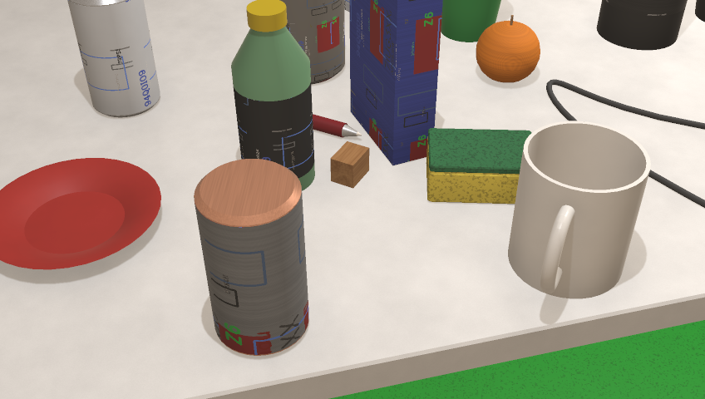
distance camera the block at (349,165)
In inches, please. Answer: Around 26.8 inches
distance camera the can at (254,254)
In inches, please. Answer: Around 19.2 inches
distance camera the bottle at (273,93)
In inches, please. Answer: Around 24.6 inches
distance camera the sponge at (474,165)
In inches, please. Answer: Around 25.8 inches
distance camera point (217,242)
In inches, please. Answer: Around 19.2 inches
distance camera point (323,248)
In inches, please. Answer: Around 25.0 inches
